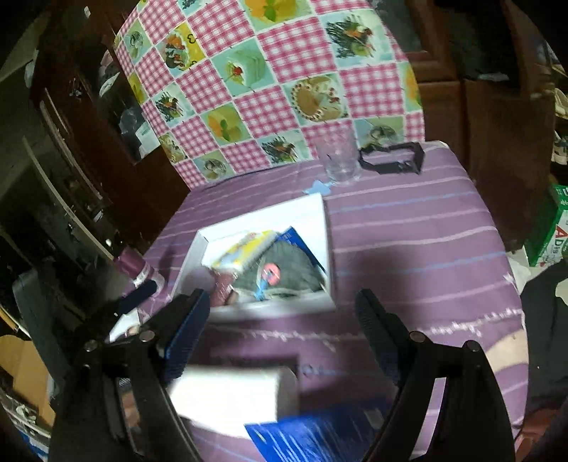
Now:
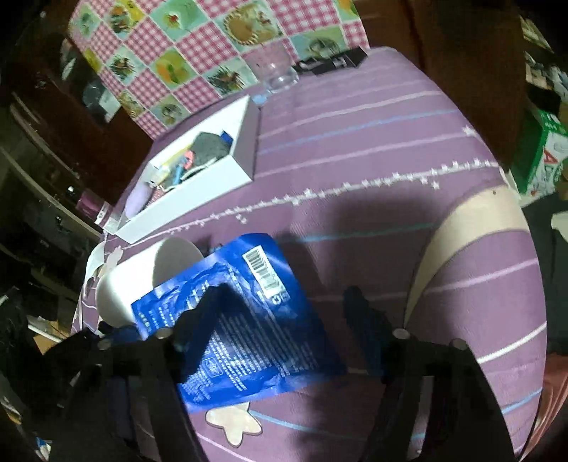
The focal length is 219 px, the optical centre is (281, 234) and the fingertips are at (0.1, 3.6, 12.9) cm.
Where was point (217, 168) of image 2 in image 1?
[311, 300]
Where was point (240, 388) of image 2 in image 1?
out of view
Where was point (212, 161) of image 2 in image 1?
[305, 291]
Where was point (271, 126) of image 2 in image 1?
[343, 237]
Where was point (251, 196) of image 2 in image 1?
[337, 325]
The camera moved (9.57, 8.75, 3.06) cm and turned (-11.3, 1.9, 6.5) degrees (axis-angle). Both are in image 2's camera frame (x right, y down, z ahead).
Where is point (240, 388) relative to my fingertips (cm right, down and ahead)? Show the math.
Match in image 1: out of view, so can't triangulate
Depth ≈ 11.0 cm
Right of the camera ≈ -2.5 cm
Down from the camera ≈ 9.6 cm
Offset = (right, down, depth) - fingertips = (-2.5, 9.6, 11.0) - (0.1, 3.6, 12.9) = (-2.6, 6.0, -1.9) cm
Between the fingers? no
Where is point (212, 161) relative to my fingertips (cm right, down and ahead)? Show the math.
Match in image 1: (305, 291)
Lens distortion: too large to triangulate
Depth ≈ 21.2 cm
Right of the camera ≈ -7.2 cm
Down from the camera ≈ -7.6 cm
Offset = (right, down, depth) - fingertips = (-7.2, -7.6, 21.2) - (0.1, 3.6, 12.9) = (-7.3, -11.2, 8.3) cm
Between the fingers? no
